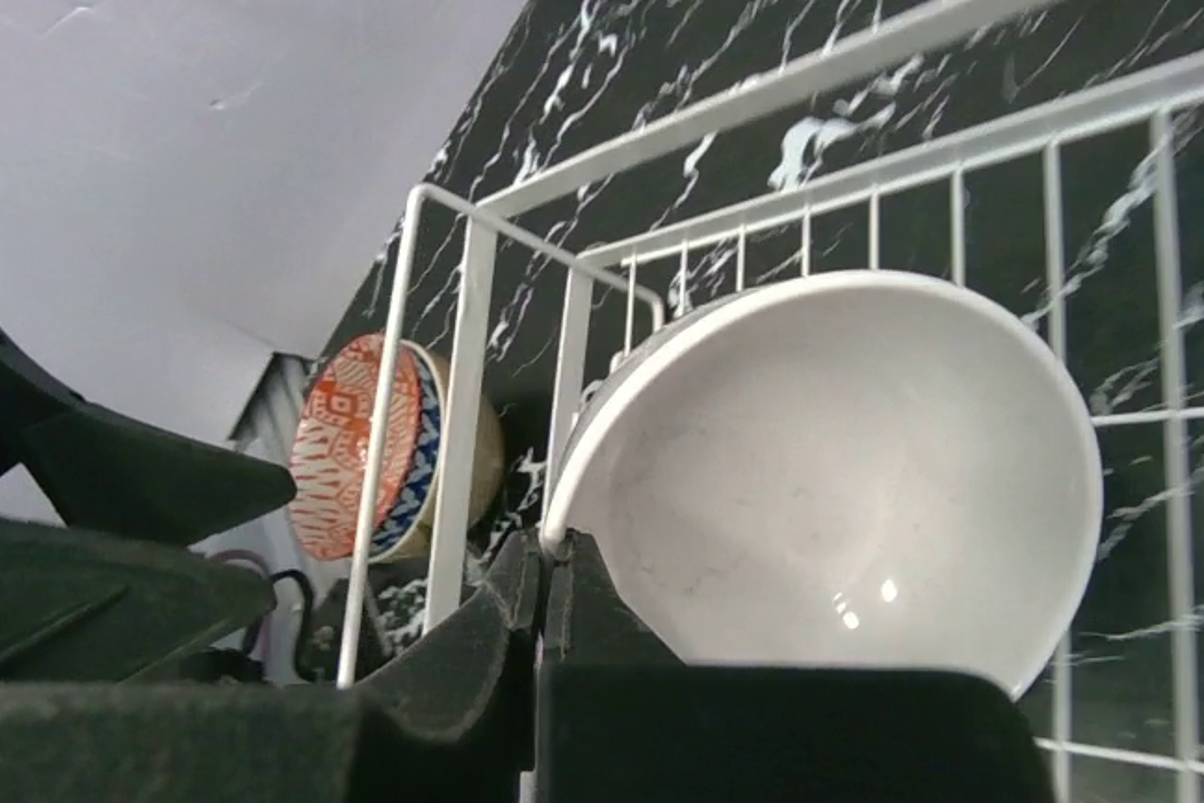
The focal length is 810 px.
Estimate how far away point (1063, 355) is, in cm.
26.0
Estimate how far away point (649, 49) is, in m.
0.419
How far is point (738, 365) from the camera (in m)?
0.172
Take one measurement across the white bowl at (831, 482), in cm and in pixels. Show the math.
Real size ≈ 10.4 cm
Opposite edges: (572, 445), (1100, 497)
Size in the image = √((1100 - 572)² + (497 - 445)²) = 531 px
